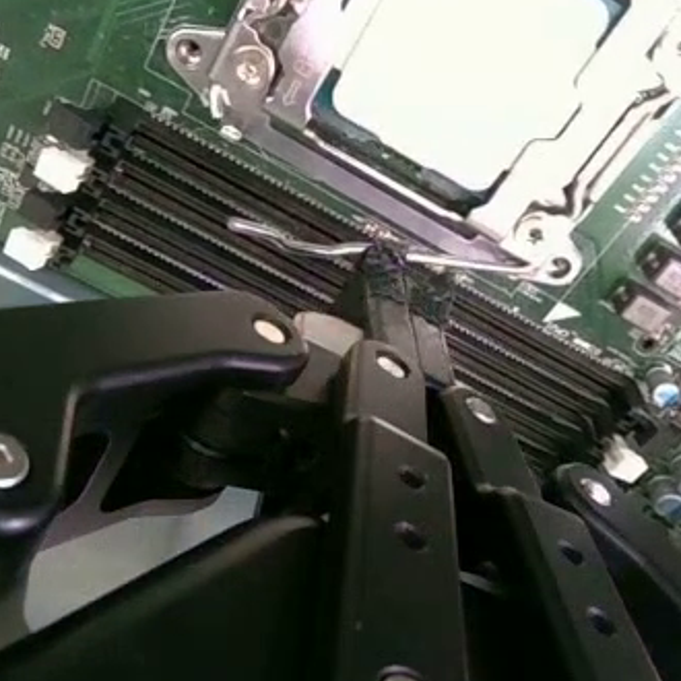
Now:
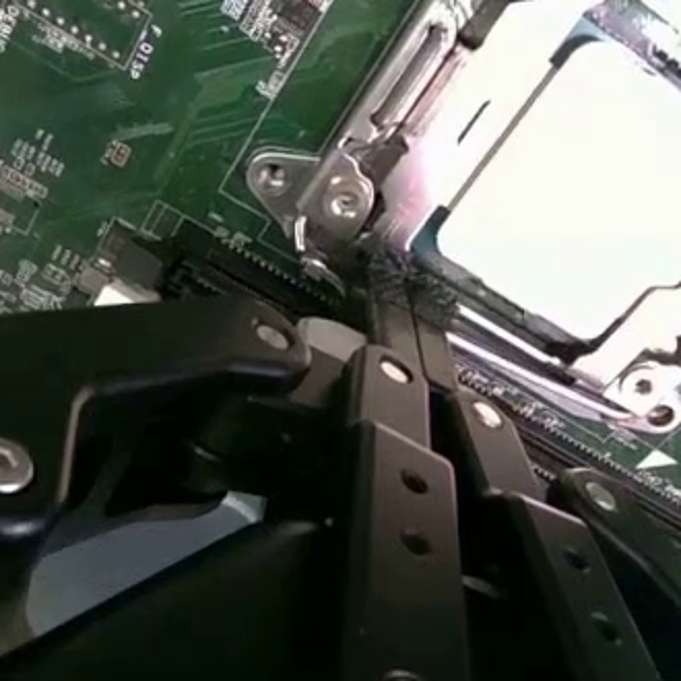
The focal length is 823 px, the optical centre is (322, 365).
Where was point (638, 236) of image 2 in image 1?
[511, 89]
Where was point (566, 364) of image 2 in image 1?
[464, 218]
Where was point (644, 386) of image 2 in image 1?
[536, 236]
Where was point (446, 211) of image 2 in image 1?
[339, 72]
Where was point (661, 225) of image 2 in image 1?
[530, 78]
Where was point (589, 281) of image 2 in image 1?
[471, 134]
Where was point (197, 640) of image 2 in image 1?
on the gripper
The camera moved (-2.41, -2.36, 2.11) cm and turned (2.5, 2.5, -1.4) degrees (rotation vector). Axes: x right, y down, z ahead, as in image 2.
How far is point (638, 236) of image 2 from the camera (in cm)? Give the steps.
In image 1: (511, 89)
Lens distortion: small
Without the rotation = (511, 89) rotated by (-2.5, -2.5, 1.4) degrees = (477, 135)
Disparity in x = 477 − 638 = -161 px
Pixels from centre = 477 − 322 = 155 px
Depth = (focal length × move right − pixels from centre × move ahead) ÷ disparity = (823 × (-2.41) − 155 × 2.11) ÷ (-161) = (-1983.43 − 327.05) ÷ (-161) = -2310.48 ÷ (-161) = 14.4 cm
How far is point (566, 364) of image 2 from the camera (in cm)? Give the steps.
In image 1: (464, 218)
Lens distortion: small
Without the rotation = (464, 218) rotated by (-2.5, -2.5, 1.4) degrees = (430, 259)
Disparity in x = 430 − 566 = -136 px
Pixels from centre = 430 − 322 = 108 px
Depth = (focal length × move right − pixels from centre × move ahead) ÷ disparity = (823 × (-2.41) − 108 × 2.11) ÷ (-136) = (-1983.43 − 227.88) ÷ (-136) = -2211.31 ÷ (-136) = 16.3 cm
